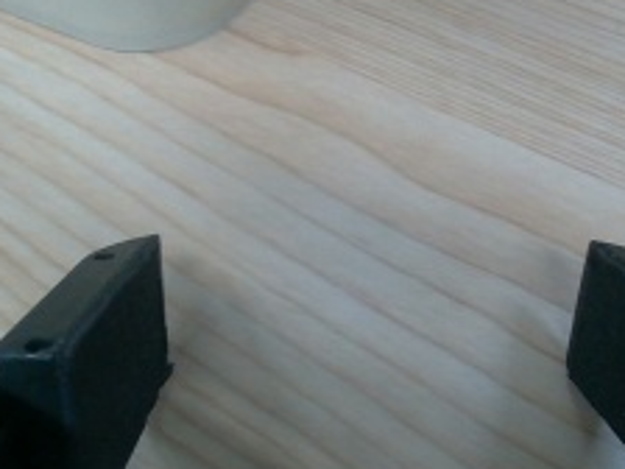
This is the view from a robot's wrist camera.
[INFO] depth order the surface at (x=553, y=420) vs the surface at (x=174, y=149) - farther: surface at (x=174, y=149)
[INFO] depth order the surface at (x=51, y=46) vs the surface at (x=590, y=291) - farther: surface at (x=51, y=46)
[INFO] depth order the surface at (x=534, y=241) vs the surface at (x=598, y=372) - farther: surface at (x=534, y=241)
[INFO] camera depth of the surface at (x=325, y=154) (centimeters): 12.6
